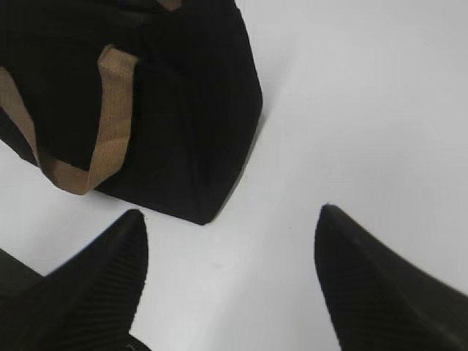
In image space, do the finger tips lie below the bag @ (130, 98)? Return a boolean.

True.

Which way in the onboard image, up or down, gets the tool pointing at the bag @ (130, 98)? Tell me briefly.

The gripper, to aim squarely at the bag @ (130, 98), must move in the image up.

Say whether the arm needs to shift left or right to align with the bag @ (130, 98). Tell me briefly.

In this image, the bag @ (130, 98) sits on the gripper's left.

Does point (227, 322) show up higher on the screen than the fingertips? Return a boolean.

False.

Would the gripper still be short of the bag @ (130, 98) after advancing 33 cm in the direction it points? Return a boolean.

false

